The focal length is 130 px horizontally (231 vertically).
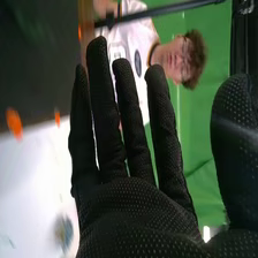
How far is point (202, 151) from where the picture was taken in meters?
1.47

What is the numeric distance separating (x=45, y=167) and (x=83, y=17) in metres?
0.29

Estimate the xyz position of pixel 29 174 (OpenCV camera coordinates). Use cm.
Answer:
(-15.2, 3.9, 19.5)

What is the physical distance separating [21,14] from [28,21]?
0.01m

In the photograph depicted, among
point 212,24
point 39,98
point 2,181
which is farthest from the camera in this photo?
point 212,24

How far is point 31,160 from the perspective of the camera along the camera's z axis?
19.9 cm

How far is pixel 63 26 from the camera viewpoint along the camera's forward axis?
293mm

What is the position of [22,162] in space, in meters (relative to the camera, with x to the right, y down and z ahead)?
(-0.154, 0.028, 0.184)

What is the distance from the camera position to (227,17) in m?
1.44

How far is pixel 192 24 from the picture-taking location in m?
1.46

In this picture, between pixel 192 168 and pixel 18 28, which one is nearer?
pixel 18 28

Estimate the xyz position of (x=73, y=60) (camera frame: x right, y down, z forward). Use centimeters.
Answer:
(-14.5, -9.7, 32.9)

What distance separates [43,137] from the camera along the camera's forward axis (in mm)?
223

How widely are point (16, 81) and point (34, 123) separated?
4.4cm

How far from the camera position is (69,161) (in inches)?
11.88

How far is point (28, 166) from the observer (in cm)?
19.3

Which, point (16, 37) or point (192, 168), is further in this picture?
point (192, 168)

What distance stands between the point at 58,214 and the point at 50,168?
0.06m

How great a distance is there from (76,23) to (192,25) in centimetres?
147.3

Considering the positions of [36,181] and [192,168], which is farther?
[192,168]

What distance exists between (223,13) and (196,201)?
122.5 centimetres

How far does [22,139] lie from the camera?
0.18 metres

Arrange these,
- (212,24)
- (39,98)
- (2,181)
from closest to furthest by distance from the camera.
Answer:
(2,181), (39,98), (212,24)
